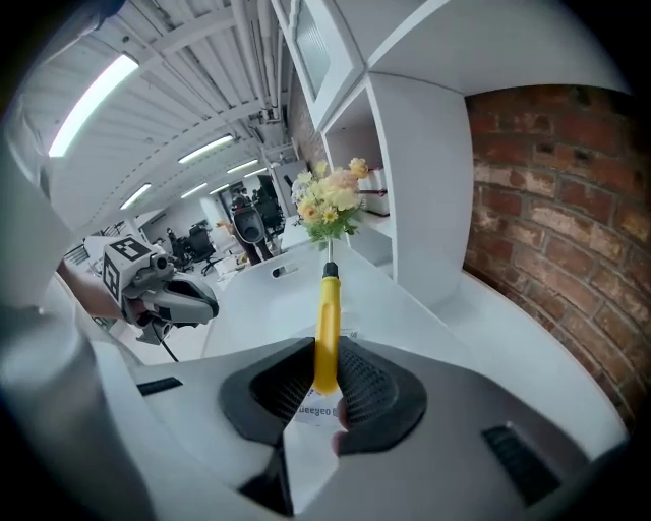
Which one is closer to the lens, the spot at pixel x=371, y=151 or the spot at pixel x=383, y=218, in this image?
The spot at pixel x=383, y=218.
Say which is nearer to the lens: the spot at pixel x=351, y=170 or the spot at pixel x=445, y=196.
The spot at pixel x=445, y=196.
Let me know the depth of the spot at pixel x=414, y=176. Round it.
20 centimetres.
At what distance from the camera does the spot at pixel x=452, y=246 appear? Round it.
29 centimetres.
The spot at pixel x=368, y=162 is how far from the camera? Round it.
42 centimetres.
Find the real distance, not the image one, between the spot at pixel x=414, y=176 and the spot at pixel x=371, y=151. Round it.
30 centimetres.
